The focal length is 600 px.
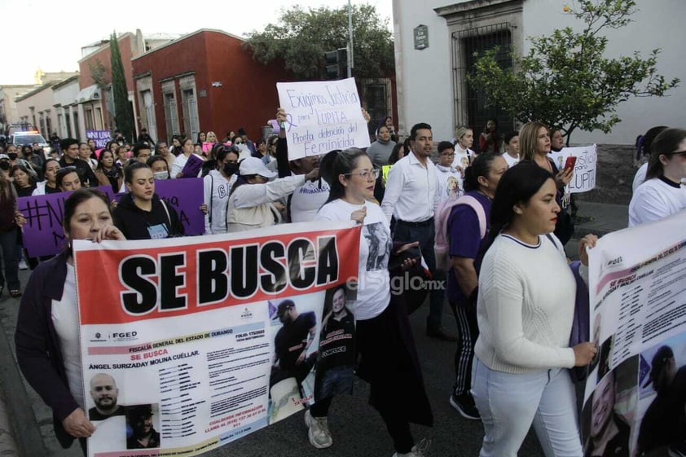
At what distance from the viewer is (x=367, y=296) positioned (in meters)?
3.32

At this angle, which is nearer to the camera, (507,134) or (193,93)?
(507,134)

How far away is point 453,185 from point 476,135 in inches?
348

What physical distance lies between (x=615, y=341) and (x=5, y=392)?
453cm

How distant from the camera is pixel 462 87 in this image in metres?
14.6

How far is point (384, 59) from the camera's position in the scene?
24.1 metres

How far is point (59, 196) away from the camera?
6.69 meters

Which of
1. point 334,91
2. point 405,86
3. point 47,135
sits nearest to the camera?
point 334,91

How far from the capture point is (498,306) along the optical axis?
7.47ft

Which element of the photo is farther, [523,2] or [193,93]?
[193,93]

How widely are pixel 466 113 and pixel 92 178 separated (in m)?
9.01

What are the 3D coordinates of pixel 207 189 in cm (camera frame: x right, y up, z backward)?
(-144, 42, -641)

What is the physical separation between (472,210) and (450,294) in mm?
540

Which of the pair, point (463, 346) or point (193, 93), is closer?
point (463, 346)

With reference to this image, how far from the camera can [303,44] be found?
23.1 meters

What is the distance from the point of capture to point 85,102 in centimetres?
4075

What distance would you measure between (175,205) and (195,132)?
2101 centimetres

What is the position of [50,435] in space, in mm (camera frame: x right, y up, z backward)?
(-2016, -1424, -4148)

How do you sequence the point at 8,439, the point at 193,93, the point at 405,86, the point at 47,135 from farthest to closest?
the point at 47,135 > the point at 193,93 > the point at 405,86 > the point at 8,439

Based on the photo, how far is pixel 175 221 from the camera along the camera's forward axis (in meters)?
4.64

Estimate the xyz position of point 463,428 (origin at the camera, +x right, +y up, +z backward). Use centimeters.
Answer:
(76, -126, -380)

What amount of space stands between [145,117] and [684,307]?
32757 mm

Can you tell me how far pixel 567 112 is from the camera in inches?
381
